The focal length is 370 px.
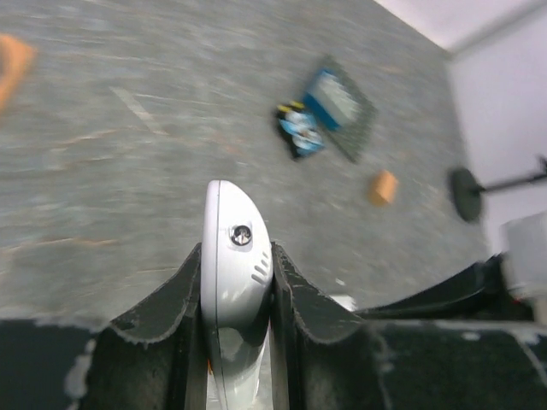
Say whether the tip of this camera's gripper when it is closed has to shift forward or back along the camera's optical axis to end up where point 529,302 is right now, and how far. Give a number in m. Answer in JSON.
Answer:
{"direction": "forward", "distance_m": 0.056}

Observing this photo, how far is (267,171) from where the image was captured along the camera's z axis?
1.455 feet

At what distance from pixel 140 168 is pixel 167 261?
0.092m

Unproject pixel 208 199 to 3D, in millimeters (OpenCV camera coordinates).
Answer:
(-19, -2, 105)

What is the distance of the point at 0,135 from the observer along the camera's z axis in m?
0.272

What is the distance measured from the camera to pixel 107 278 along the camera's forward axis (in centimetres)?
29.8

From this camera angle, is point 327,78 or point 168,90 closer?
point 168,90

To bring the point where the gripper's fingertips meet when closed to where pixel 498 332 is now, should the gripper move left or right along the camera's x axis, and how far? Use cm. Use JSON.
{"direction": "right", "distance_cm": 3.5}

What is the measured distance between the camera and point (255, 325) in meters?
0.102

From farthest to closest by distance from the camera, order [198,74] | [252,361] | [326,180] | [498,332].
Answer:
[326,180] > [198,74] > [252,361] > [498,332]

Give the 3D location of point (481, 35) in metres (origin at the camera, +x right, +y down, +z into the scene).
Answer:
(0.491, -0.402, 0.903)

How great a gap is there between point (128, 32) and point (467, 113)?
31.94 inches

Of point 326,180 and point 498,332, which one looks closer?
point 498,332

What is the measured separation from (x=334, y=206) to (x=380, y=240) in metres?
0.101

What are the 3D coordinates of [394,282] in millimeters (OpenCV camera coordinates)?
(175, 113, 549)

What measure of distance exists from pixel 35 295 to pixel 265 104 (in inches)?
13.04

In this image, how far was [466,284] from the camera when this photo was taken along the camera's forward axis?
0.816ft

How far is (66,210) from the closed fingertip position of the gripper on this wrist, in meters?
0.212

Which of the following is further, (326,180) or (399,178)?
(399,178)

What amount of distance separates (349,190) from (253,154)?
171mm

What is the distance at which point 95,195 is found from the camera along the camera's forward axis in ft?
1.011

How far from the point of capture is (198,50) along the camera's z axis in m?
0.422

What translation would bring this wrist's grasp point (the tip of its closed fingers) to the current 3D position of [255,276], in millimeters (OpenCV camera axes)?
(9, 0, -50)

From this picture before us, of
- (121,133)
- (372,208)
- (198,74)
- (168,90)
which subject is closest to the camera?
(121,133)

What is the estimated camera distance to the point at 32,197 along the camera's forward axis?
276mm

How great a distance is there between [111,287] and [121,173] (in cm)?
10.2

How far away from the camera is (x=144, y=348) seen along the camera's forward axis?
0.146 ft
